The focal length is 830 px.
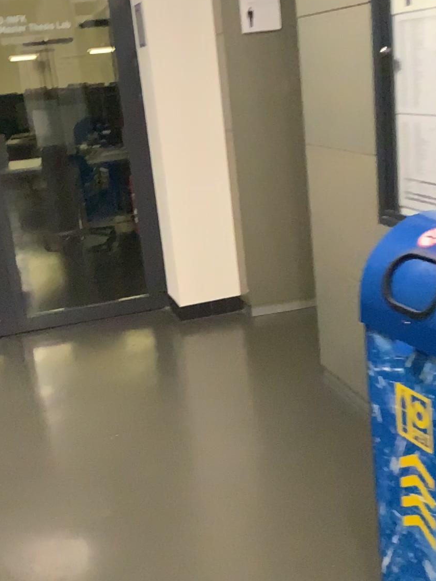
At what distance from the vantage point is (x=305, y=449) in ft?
10.2

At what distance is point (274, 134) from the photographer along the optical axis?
14.9 ft

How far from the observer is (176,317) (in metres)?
4.92

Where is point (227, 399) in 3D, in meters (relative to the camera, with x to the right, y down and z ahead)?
(0.04, 0.48, 3.65)

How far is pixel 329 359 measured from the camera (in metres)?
3.96

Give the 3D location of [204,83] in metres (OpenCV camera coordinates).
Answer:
(-0.08, -1.15, 4.63)

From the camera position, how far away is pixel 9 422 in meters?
3.65

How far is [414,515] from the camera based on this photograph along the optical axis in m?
1.84

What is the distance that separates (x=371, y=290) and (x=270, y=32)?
2830mm

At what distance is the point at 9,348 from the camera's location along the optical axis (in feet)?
15.2

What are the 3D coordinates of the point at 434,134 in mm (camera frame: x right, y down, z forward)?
(675, -488, 2578)

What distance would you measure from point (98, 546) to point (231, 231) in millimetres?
2462

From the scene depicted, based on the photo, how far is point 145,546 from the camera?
102 inches

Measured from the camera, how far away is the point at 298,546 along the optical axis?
251cm
